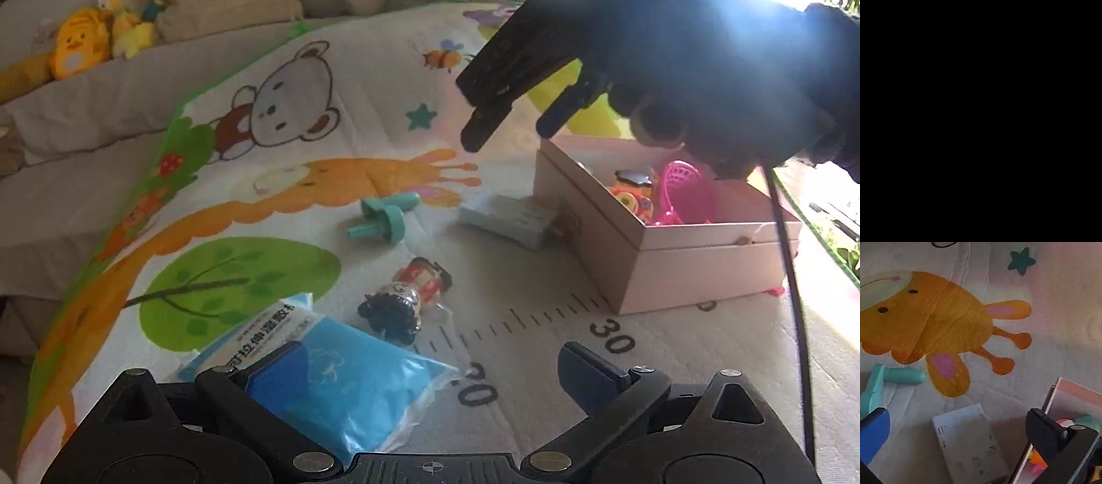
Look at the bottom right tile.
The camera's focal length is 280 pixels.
Query: is the card near <970, 449> behind the cartoon play mat near <991, 287> depth-wise
[A] Yes [B] No
Result: B
Query: The spot at pixel <971, 303> — depth?
[A] 81.7 centimeters [B] 39.7 centimeters
Result: B
Query: which one is more distant the spot at pixel <990, 328> or the spot at pixel <894, 432>
[A] the spot at pixel <990, 328> [B] the spot at pixel <894, 432>
Result: A
Query: Estimate how far from the lens the spot at pixel <970, 348> is.
[A] 33.7 centimeters [B] 63.7 centimeters
Result: A
Query: Camera distance of the spot at pixel <885, 379>?
[A] 56.1 centimeters [B] 29.2 centimeters
Result: B
Query: Order the spot at pixel <1024, 275> and the spot at pixel <971, 465> by distance to the camera: which is closest?
[A] the spot at pixel <971, 465> [B] the spot at pixel <1024, 275>
Result: A
Query: Between the cartoon play mat near <991, 287> and the card near <970, 449>, how far is it?
[A] 26.4 centimeters [B] 14.3 centimeters [C] 7.8 centimeters
Result: A
